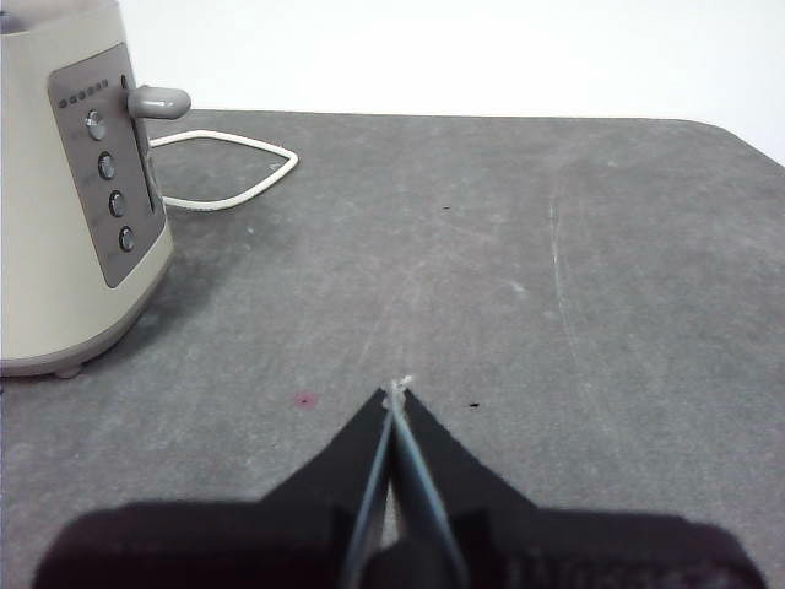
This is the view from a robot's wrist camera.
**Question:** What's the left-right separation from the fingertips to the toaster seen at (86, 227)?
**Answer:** 152 mm left.

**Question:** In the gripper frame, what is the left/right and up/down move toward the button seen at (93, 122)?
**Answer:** 148 mm left; 52 mm up.

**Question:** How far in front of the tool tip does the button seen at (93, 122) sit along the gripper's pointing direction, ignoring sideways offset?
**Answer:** ~164 mm.

